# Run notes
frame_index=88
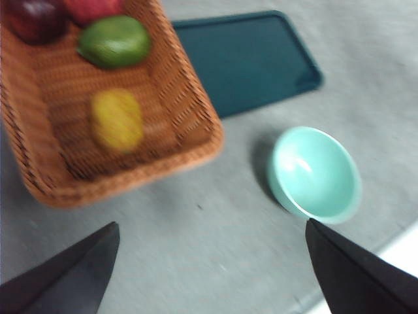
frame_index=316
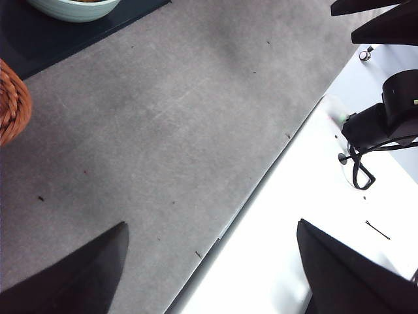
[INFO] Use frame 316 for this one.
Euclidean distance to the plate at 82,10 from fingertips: 26.5 centimetres.
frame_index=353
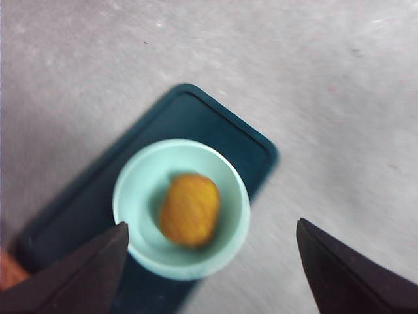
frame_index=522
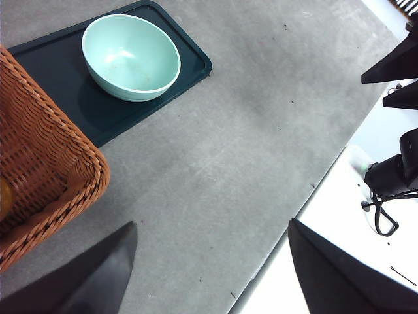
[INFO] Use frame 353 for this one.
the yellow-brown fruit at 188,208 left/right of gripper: Left.
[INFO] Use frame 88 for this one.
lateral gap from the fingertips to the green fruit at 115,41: Left 11.0 centimetres.
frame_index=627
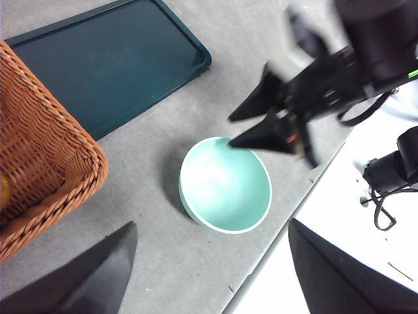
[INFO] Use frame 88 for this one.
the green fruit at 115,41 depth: 33.0 centimetres.
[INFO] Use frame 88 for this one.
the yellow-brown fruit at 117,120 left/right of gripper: Left.
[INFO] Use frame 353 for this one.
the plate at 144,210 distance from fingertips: 20.9 centimetres.
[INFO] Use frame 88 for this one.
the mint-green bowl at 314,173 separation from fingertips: 34.5 centimetres.
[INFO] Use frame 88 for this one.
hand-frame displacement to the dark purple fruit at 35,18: Left 18.6 centimetres, up 9.8 centimetres, forward 23.4 centimetres.
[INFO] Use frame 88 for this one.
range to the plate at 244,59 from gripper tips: 39.3 centimetres.
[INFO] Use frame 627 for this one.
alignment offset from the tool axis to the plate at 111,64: Left 14.1 centimetres, up 4.6 centimetres.
